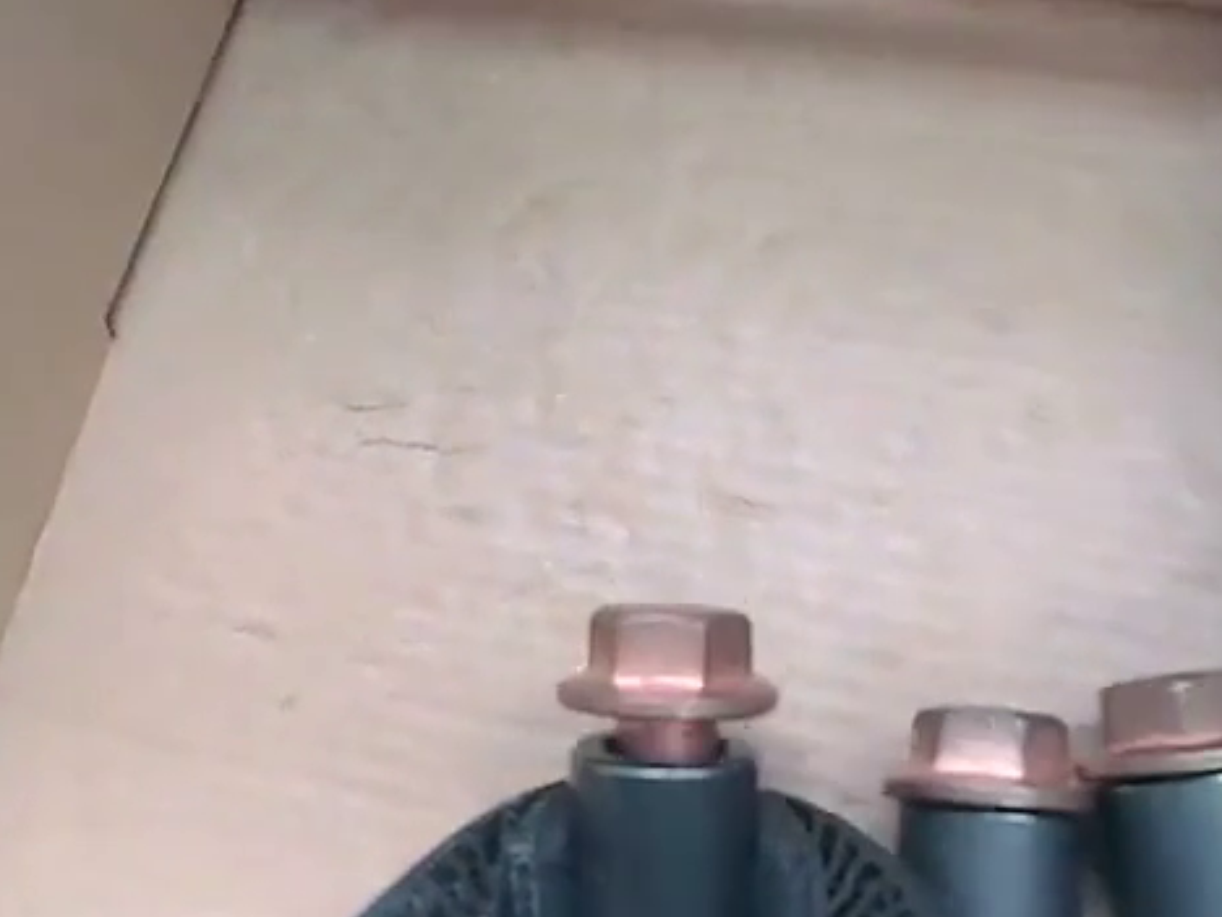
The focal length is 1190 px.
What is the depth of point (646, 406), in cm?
16.0
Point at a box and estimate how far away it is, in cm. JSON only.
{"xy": [990, 330], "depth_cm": 15.3}
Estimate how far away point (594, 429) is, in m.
0.161
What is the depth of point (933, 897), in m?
0.106
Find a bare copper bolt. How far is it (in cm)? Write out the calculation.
Location: (985, 758)
Endpoints: (910, 750), (1074, 764)
Size in pixels = sqrt((1074 - 910)^2 + (764 - 750)^2) = 165 px
True size: about 1.8 cm
Depth = focal length * true size / size in pixels = 1190 * 1.8 / 165 = 13.0 cm
